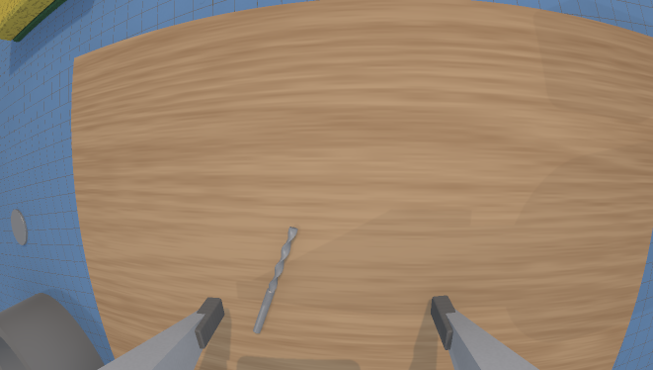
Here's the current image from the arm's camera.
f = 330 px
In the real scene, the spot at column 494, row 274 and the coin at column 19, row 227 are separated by 27 centimeters, point to point.
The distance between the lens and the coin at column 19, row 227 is 15 centimeters.
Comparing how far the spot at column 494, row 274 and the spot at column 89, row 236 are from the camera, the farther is the spot at column 89, row 236.
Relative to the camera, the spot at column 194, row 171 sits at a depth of 12 centimeters.
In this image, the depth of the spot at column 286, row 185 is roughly 11 centimeters.
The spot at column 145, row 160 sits 12 centimeters from the camera.
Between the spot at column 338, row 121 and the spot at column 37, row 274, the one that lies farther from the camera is the spot at column 37, row 274.
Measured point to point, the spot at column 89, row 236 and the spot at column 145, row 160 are 6 centimeters apart.
